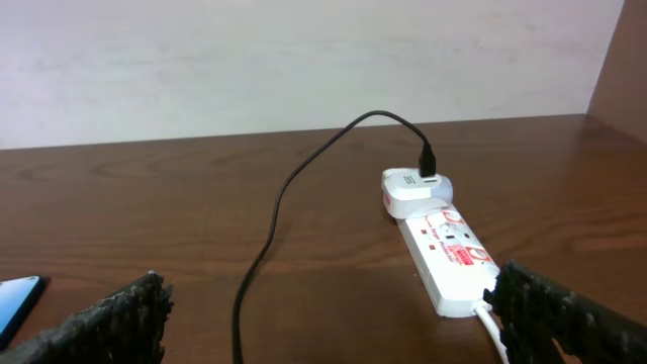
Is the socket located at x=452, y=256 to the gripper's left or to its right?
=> Right
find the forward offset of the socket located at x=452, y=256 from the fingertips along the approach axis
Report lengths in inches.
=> 6.7 inches
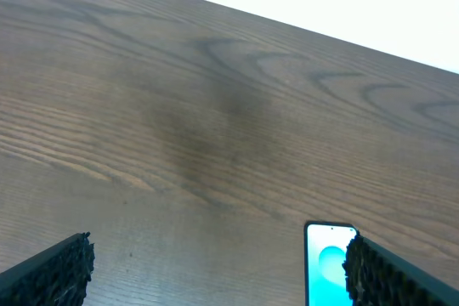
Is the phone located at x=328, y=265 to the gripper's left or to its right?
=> Right
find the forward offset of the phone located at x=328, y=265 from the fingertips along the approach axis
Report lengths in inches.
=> 7.5 inches
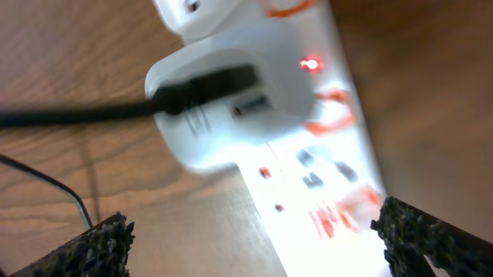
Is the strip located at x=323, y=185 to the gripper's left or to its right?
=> Right
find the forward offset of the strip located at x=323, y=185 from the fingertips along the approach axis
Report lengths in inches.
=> 1.3 inches
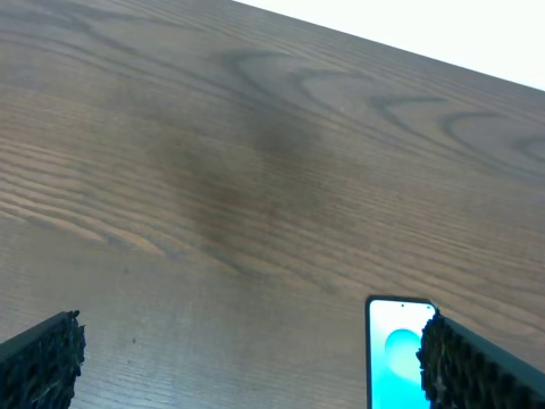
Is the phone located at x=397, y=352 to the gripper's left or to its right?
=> Right
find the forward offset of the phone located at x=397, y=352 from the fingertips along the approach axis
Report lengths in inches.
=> 7.5 inches
